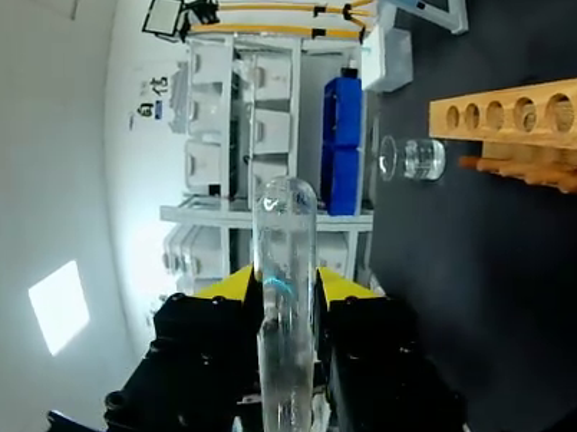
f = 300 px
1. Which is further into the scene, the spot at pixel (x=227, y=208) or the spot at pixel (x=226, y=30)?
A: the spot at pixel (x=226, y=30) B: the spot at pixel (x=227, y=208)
B
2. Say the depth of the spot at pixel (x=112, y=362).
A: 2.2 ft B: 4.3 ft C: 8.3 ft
C
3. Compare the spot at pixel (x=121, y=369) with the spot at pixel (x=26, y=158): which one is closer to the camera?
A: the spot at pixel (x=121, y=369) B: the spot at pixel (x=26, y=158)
B
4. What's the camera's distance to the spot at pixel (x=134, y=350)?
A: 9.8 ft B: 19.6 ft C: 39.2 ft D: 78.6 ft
A
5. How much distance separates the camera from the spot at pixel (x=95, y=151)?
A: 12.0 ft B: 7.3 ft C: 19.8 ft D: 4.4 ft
B
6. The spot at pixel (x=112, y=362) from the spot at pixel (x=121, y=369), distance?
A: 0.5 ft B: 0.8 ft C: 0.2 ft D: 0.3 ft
B
